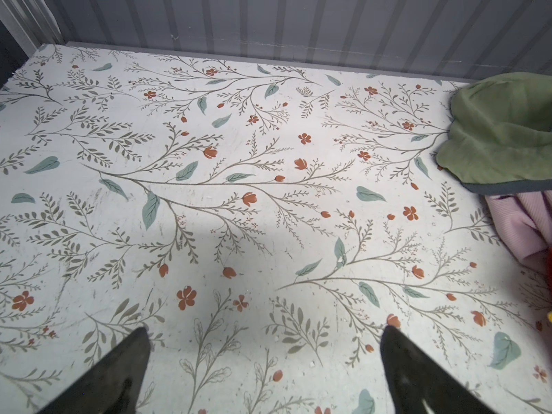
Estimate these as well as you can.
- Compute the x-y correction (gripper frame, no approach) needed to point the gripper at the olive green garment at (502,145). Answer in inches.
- You'd move 10.5 inches to the right and 1.2 inches up.
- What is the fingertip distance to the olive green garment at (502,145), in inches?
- 13.0 inches, roughly.
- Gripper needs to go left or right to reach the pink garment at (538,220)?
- For the pink garment at (538,220), it's right.
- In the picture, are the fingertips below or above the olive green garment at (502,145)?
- In the picture, the fingertips are below the olive green garment at (502,145).
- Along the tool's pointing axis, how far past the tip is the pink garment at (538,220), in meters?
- 0.126 meters more.
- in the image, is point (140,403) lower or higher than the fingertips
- In the image, point (140,403) appears lower than the fingertips.
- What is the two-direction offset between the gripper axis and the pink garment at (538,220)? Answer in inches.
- Aligning the claw with the pink garment at (538,220) in the gripper's frame takes 10.4 inches to the right and 0.8 inches down.
